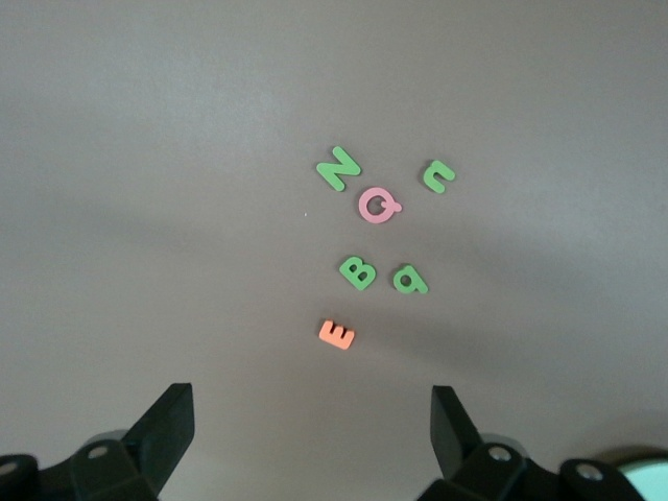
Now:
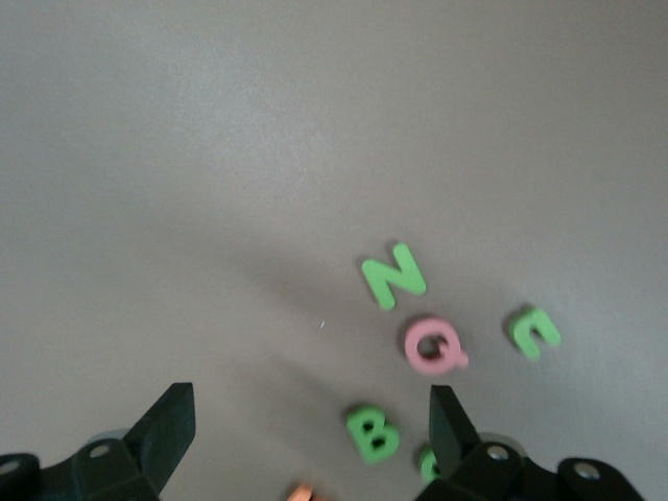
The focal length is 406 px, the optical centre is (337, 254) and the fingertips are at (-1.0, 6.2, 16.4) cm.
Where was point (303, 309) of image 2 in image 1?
[290, 209]
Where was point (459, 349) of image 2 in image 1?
[393, 201]
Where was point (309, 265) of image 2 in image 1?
[284, 180]
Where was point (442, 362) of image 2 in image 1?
[385, 213]
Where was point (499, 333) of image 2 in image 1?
[415, 182]
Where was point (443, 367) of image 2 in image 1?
[386, 217]
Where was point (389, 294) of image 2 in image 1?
[339, 181]
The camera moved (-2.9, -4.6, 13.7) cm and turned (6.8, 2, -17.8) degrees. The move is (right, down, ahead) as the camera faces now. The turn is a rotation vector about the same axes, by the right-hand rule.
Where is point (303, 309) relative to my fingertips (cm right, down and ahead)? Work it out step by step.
Match in image 1: (290, 209)
Lens distortion: small
Corrected for the turn = (290, 209) rotated by (-6.8, -2, 17.8) degrees = (285, 242)
Parallax in y = 242 - 309 = -67 px
Pixels from centre = 242 - 254 = -12 px
Depth = (focal length * move down - pixels from centre * move ahead) / parallax = (406 * (-4.6) - (-12) * 13.7) / (-67) = (-1867.6 - (-164.4)) / (-67) = -1703.2 / (-67) = 25.4 cm
Right of the camera = (x - centre x) * depth / focal length = (303 - 337) * 25.4 / 406 = -2.1 cm
Down from the camera = (y - centre y) * depth / focal length = (309 - 254) * 25.4 / 406 = 3.4 cm
Offset = (right, down, depth) - fingertips = (-2.1, 3.4, 25.4) - (-1.0, 6.2, 16.4) = (-1.1, -2.8, 9.0) cm
Between the fingers? no
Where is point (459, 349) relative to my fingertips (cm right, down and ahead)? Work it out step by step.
Match in image 1: (393, 201)
Lens distortion: small
Corrected for the turn = (393, 201) rotated by (-6.8, -2, 17.8) degrees = (385, 266)
Parallax in y = 266 - 349 = -83 px
Pixels from centre = 266 - 254 = 12 px
Depth = (focal length * move down - pixels from centre * move ahead) / parallax = (406 * (-4.6) - 12 * 13.7) / (-83) = (-1867.6 - 164.4) / (-83) = -2032 / (-83) = 24.5 cm
Right of the camera = (x - centre x) * depth / focal length = (459 - 337) * 24.5 / 406 = 7.4 cm
Down from the camera = (y - centre y) * depth / focal length = (349 - 254) * 24.5 / 406 = 5.7 cm
Offset = (right, down, depth) - fingertips = (7.4, 5.7, 24.5) - (-1.0, 6.2, 16.4) = (8.4, -0.5, 8.1) cm
Between the fingers? no
